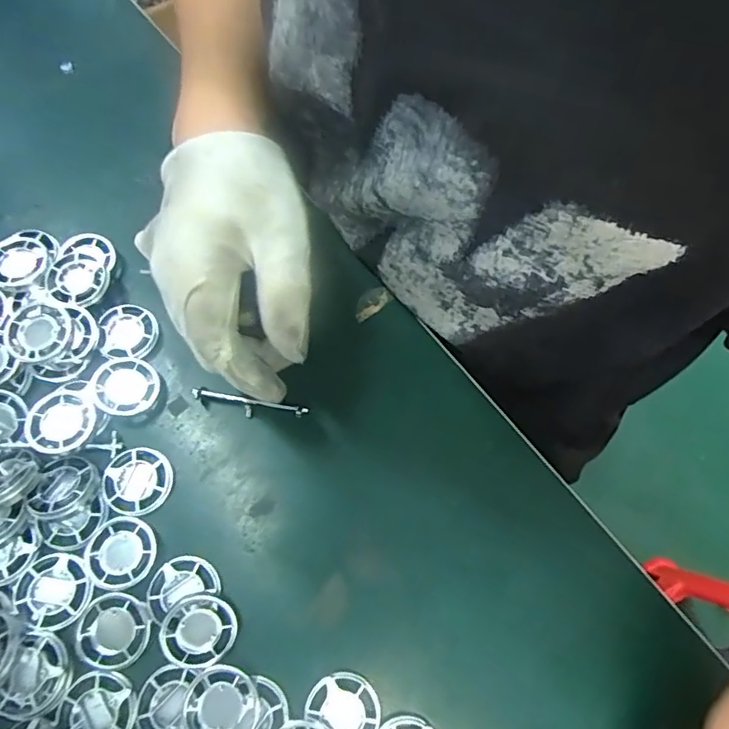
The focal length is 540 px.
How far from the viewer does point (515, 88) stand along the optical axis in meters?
0.20

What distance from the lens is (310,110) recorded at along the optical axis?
30.5cm

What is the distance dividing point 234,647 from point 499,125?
28.8cm

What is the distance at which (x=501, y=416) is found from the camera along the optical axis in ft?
1.15

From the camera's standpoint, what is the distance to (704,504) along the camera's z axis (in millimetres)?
1179

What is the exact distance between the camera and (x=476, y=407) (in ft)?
1.15

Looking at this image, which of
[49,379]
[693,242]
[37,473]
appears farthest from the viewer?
[49,379]

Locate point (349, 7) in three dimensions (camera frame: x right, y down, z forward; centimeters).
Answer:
(-0.6, -14.8, 22.3)

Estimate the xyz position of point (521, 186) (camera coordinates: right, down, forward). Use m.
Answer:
(0.067, -0.076, 0.229)

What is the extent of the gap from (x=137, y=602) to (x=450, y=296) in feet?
0.82

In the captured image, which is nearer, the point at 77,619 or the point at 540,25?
the point at 540,25

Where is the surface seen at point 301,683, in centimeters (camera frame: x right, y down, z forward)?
(-3.4, 17.1, 28.9)

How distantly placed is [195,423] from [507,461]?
19.9 cm

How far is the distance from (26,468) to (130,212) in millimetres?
235

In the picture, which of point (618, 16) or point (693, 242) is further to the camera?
point (693, 242)

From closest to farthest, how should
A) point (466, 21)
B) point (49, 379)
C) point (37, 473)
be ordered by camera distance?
point (466, 21)
point (37, 473)
point (49, 379)

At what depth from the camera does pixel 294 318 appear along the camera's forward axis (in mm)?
256

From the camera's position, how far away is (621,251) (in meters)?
0.23

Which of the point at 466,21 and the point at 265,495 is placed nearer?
the point at 466,21

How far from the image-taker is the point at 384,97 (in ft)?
0.82

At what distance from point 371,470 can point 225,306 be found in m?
0.15

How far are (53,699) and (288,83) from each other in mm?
343

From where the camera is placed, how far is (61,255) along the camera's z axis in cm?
36.1
